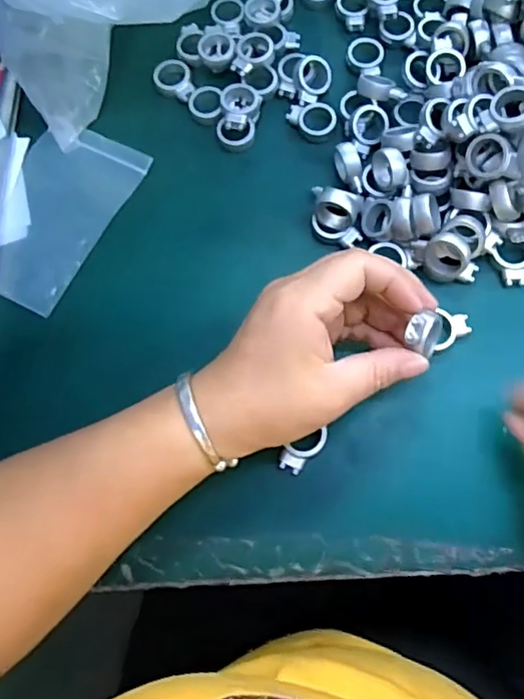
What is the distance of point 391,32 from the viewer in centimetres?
37.5

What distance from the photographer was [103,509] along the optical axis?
271mm

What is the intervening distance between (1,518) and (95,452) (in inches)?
1.78

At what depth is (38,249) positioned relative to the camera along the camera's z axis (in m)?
0.38

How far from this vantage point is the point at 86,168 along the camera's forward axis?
1.268 feet

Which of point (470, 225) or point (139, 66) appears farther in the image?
point (139, 66)

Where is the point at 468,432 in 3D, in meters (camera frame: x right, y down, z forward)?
(0.118, 0.046, 0.323)

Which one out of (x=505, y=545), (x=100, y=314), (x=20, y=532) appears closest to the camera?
(x=20, y=532)

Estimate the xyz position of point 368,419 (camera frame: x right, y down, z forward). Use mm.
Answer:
(62, 38, 331)

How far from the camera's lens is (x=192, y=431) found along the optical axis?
10.83 inches

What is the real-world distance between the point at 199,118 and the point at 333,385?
221mm

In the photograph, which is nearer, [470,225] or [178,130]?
[470,225]

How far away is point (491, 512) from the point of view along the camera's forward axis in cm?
31.4

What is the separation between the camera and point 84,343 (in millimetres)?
384

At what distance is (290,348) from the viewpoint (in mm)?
259

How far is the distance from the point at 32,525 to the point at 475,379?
0.24 meters

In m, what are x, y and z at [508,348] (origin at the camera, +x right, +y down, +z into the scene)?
(0.145, -0.001, 0.324)

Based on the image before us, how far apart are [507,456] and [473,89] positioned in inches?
8.56

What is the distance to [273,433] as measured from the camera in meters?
0.27

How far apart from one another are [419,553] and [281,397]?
0.13 metres

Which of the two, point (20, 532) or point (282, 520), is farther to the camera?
point (282, 520)

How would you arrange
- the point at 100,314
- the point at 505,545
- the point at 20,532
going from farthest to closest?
the point at 100,314, the point at 505,545, the point at 20,532

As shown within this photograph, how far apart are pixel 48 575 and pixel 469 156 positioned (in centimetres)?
30.2
